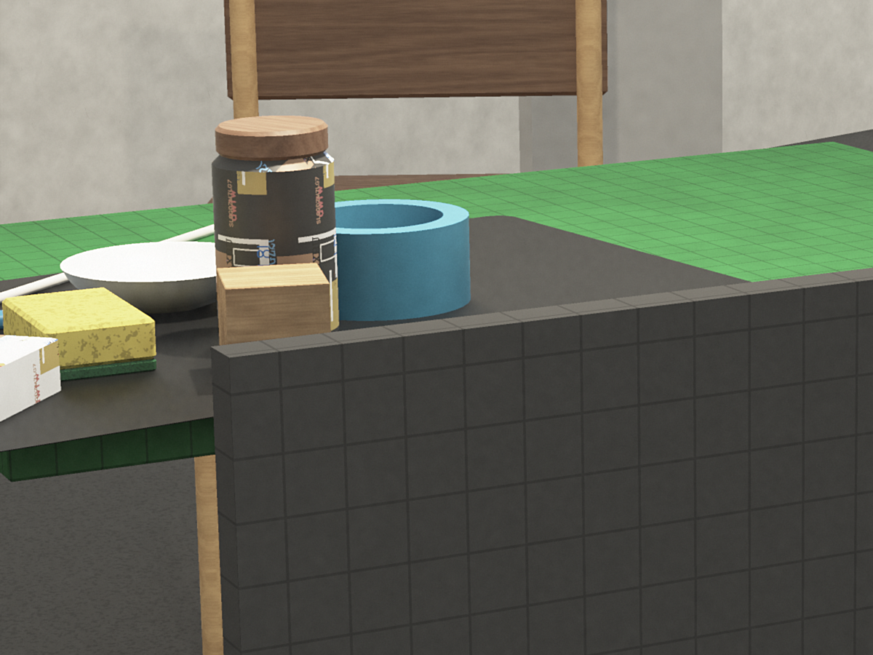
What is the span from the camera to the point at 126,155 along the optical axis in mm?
5126

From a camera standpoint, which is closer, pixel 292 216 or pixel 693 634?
pixel 693 634

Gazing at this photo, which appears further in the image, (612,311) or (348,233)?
(348,233)

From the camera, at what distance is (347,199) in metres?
1.964

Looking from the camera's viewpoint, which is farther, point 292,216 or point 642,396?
point 292,216

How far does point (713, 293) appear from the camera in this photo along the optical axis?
3.741ft

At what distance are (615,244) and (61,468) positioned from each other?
48.7 cm

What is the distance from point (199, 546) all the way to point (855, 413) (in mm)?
1850

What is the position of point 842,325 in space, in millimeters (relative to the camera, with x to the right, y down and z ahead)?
(160, -1, 1157)

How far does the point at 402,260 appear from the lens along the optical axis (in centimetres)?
158.9

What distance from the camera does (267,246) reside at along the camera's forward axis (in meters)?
1.508

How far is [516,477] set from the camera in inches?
43.73

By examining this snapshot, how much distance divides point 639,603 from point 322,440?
0.154m

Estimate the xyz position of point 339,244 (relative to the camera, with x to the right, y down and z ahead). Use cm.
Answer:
(-5.2, -4.5, 158.8)

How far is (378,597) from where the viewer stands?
109.7 cm

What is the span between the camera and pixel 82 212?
5.083 m

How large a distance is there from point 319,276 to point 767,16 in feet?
15.741
